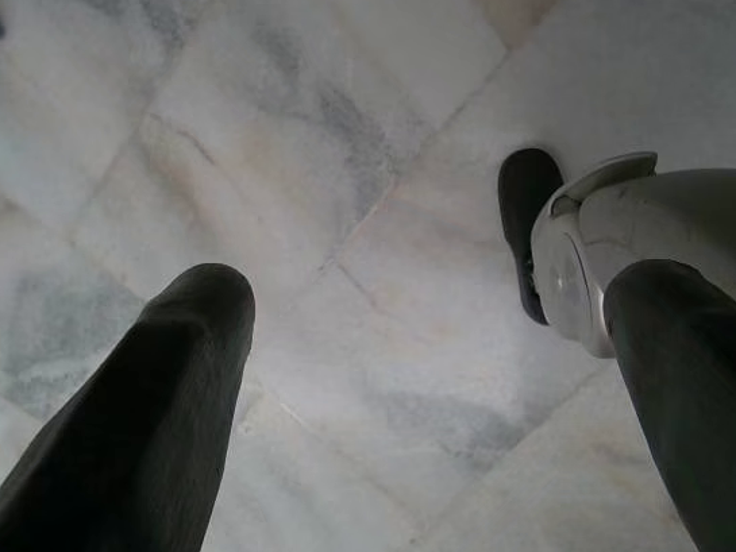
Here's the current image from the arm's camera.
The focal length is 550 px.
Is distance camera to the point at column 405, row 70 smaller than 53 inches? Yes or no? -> Yes.
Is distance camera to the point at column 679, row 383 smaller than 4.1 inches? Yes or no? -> Yes.
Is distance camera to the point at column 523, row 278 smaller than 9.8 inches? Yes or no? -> No.
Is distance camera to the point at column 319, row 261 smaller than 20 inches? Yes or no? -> No.
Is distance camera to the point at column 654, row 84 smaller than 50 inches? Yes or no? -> Yes.
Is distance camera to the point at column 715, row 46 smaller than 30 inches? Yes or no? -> Yes.
